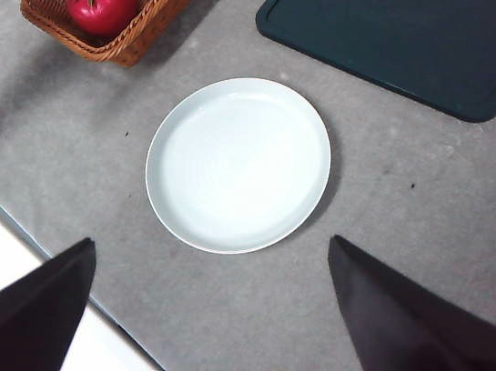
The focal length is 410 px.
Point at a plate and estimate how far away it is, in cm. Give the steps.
Pixel: (237, 161)
Edge pixels: (146, 165), (329, 165)
Size in the image = 329 - 146 = 183 px
Actual size ≈ 18.5 cm
Distance = focal length * actual size / size in the image = 410 * 18.5 / 183 = 41.4 cm
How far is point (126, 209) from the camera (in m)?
0.431
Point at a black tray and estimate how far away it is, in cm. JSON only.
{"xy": [401, 18], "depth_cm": 42.7}
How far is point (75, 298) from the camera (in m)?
0.106
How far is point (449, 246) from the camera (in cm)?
33.4
